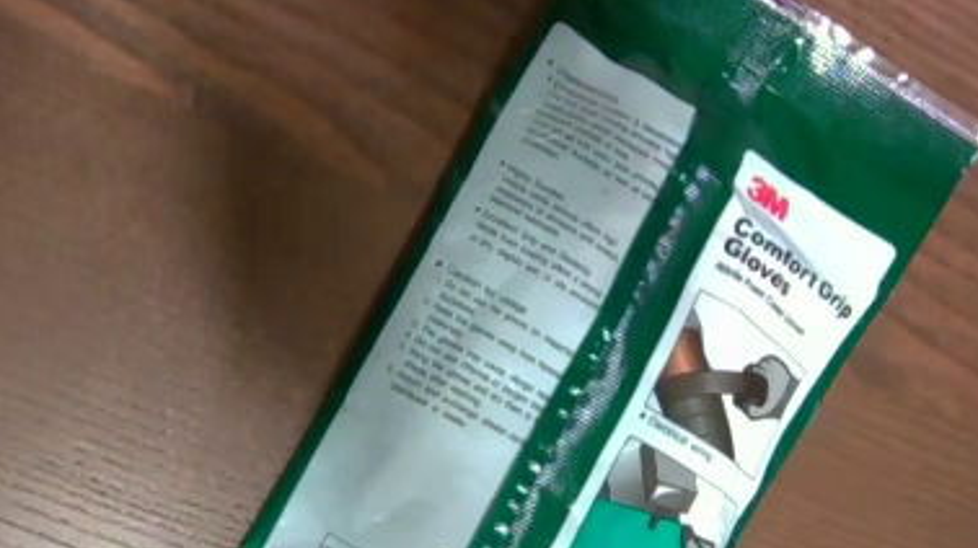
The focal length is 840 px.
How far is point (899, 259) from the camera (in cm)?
25.9
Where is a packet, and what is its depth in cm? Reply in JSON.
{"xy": [707, 166], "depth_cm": 24.4}
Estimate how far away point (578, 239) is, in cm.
23.5
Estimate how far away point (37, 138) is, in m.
0.22
